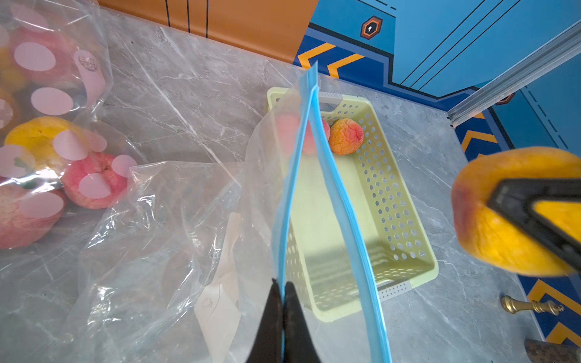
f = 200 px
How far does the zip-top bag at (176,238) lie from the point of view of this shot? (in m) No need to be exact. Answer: 0.27 m
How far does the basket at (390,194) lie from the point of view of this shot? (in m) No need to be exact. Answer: 0.35 m
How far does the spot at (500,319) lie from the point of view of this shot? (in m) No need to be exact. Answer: 0.41 m
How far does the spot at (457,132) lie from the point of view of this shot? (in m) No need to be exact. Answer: 0.70 m
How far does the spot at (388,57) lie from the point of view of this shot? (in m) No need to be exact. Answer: 0.51 m
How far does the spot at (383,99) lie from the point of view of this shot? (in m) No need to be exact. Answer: 0.56 m
